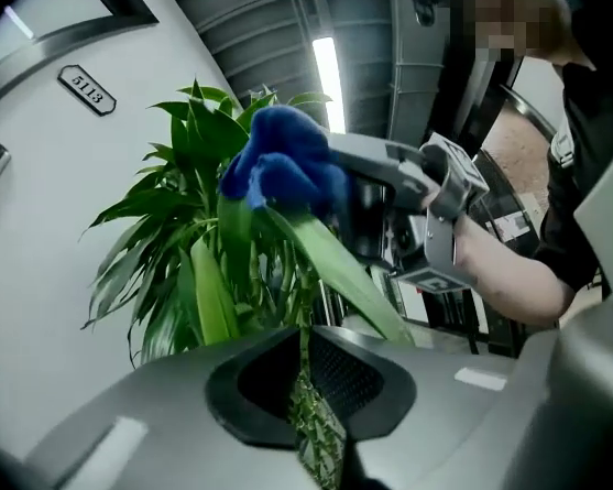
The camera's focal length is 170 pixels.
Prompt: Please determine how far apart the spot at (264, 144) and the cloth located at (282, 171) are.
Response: 0.03 metres

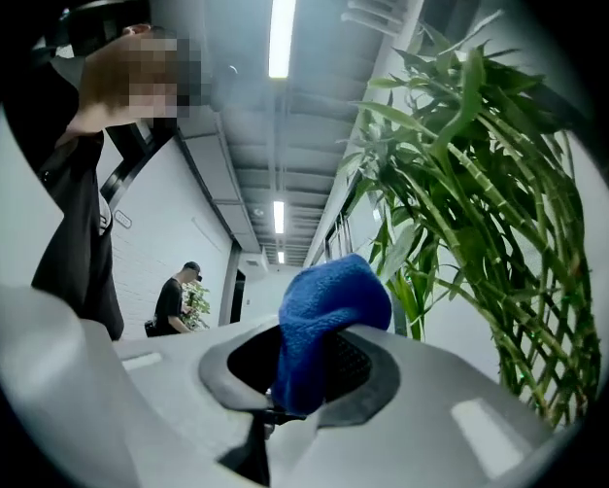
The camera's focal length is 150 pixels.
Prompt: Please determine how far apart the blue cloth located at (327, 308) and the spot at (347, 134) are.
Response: 2.48 metres

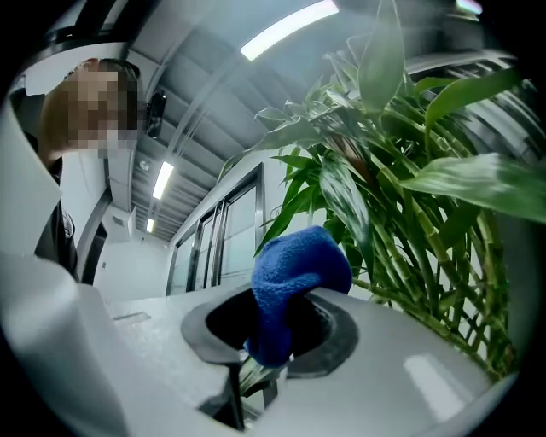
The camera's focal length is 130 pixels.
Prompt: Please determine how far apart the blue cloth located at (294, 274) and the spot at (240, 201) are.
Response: 1.65 metres

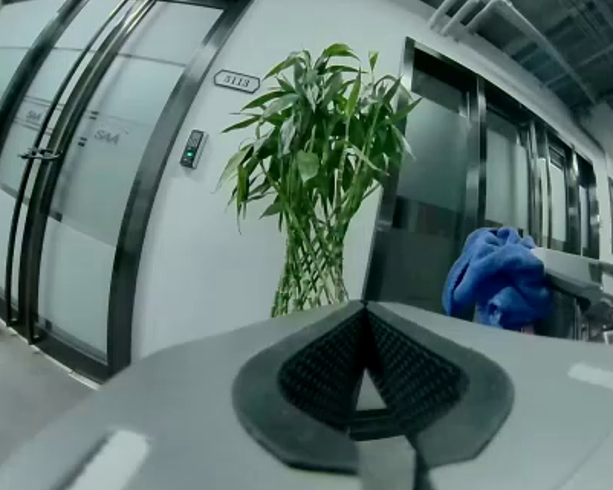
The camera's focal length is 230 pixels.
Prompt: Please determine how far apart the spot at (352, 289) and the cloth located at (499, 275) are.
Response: 1.06 metres

